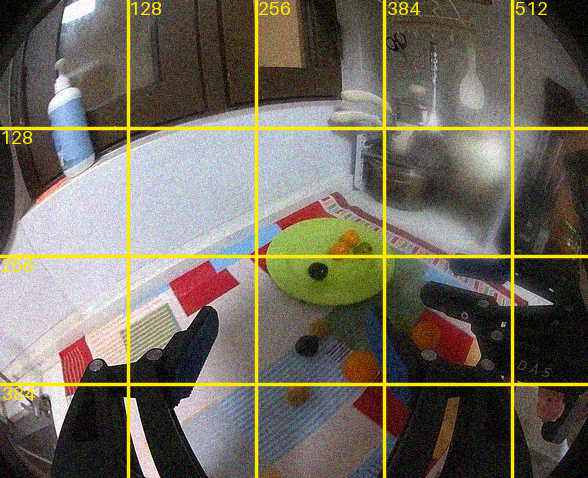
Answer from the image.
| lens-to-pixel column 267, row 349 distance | 0.276 m |
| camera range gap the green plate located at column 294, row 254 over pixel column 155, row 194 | 0.115 m |
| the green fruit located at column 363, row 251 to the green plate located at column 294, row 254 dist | 0.123 m |
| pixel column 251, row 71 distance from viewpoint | 0.346 m |
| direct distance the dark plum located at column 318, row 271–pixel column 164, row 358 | 0.291 m |
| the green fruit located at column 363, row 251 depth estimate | 0.378 m |
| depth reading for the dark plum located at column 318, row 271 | 0.345 m |
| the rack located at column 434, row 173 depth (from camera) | 0.411 m |
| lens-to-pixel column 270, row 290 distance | 0.356 m |
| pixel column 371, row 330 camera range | 0.101 m |
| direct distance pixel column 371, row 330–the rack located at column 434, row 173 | 0.466 m |
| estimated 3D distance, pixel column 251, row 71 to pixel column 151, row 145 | 0.256 m |
